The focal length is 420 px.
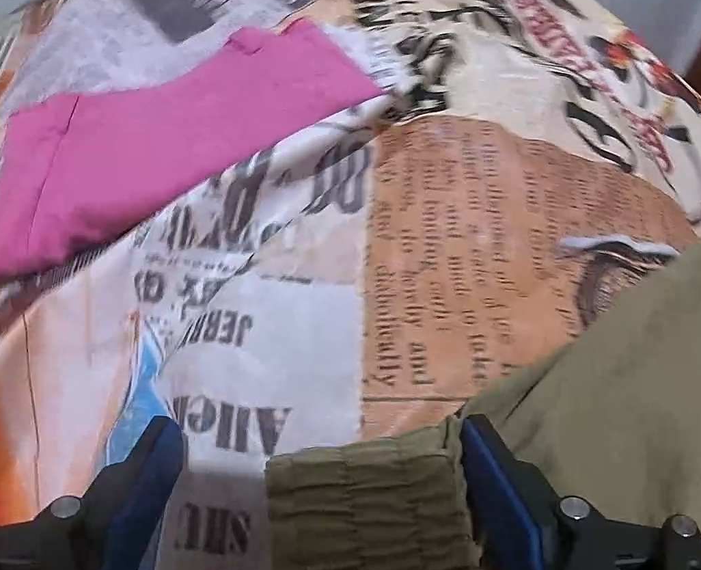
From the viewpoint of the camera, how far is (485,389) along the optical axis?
0.133m

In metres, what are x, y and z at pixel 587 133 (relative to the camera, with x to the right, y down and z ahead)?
(0.155, -0.099, 0.228)

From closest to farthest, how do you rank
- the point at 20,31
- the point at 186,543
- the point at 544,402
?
1. the point at 186,543
2. the point at 544,402
3. the point at 20,31

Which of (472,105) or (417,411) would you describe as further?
(472,105)

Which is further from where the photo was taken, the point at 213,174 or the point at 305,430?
the point at 213,174

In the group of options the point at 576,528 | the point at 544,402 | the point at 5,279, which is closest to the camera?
the point at 576,528

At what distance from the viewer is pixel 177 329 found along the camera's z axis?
0.165 meters

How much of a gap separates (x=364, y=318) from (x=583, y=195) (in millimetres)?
153

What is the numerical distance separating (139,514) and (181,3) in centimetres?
44.4

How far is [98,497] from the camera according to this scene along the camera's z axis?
6.6 cm

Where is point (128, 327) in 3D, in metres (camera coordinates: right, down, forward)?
(-0.094, 0.017, 0.161)

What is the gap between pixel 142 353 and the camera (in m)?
0.159

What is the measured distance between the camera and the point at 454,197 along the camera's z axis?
0.192 m

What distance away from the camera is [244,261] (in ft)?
0.574

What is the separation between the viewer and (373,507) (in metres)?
0.101

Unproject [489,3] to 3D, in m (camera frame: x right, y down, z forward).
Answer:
(0.151, -0.296, 0.352)

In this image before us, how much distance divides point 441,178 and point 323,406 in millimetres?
122

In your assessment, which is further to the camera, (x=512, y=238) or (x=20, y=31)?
(x=20, y=31)

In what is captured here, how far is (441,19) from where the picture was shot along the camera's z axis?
342mm

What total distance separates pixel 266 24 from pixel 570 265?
333 millimetres

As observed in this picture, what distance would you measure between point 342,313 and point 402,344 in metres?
0.025

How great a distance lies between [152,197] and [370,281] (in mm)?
112

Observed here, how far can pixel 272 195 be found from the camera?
0.185 meters
